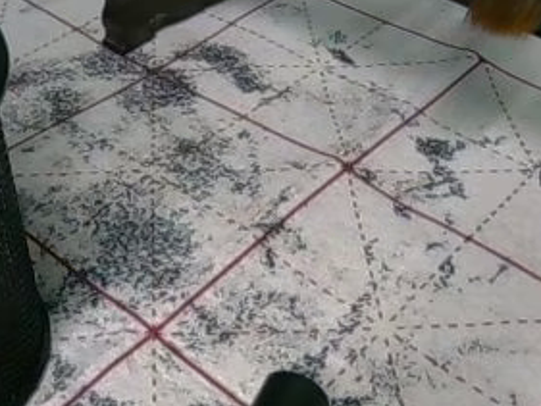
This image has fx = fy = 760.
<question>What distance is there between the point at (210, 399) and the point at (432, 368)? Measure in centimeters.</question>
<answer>6.6 centimeters</answer>
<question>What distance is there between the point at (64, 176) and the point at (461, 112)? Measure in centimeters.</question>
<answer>15.9 centimeters</answer>
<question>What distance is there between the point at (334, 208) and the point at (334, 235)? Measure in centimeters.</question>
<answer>1.4 centimeters</answer>
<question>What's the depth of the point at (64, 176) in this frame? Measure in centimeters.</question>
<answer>27.4 centimeters</answer>
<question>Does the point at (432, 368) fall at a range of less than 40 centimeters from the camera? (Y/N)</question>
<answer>Y</answer>
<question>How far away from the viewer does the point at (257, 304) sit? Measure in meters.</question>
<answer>0.238 meters</answer>
